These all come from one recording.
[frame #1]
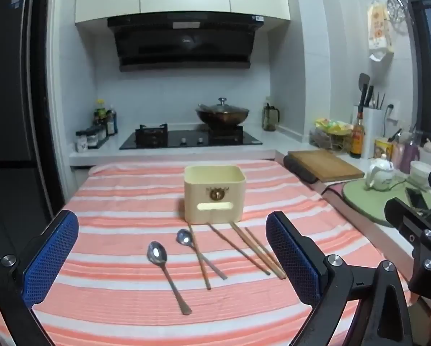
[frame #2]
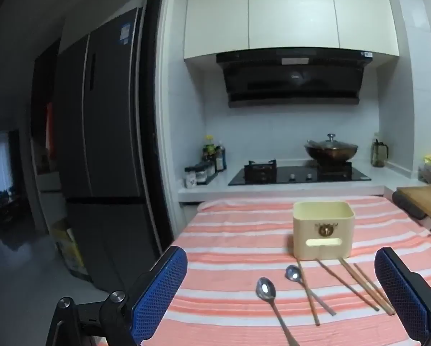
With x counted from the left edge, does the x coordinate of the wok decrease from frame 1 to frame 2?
No.
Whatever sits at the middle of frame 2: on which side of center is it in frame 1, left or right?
Left.
